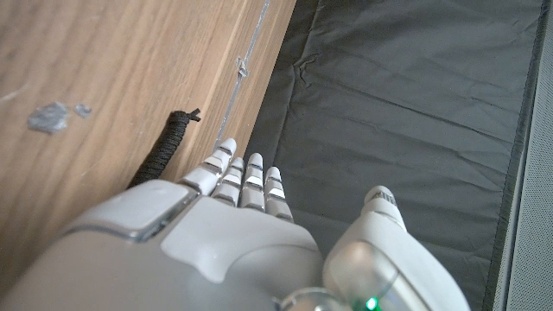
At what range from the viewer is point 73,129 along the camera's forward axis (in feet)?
0.297

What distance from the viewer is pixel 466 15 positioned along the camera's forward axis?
2.126ft

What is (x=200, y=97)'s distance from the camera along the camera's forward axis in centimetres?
19.7

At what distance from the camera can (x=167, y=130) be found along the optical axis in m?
0.155

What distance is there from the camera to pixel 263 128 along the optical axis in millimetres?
554

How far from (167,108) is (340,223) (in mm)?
527

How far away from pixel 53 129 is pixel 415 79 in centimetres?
78.7

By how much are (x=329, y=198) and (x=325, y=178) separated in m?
0.055

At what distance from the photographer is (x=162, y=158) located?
0.486ft

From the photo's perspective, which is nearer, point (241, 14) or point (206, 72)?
point (206, 72)

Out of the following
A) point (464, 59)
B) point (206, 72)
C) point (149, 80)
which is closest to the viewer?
point (149, 80)

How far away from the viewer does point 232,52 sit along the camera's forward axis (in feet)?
0.794

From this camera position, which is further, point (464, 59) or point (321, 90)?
point (464, 59)

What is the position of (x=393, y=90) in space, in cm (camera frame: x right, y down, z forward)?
(35.8, -21.0, 60.5)

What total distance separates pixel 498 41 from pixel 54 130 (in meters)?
1.073

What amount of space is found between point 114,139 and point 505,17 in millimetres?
1111

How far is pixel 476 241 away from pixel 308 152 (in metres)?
0.593

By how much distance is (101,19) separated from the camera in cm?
8.7

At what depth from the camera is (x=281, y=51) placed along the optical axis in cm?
58.2

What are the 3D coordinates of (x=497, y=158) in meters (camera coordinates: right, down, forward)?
(0.698, -0.011, 0.616)

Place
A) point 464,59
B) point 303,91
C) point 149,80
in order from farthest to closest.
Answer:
point 464,59
point 303,91
point 149,80

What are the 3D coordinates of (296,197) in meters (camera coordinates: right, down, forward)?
(0.049, 0.093, 0.550)

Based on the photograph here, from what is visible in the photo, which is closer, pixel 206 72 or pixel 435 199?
pixel 206 72
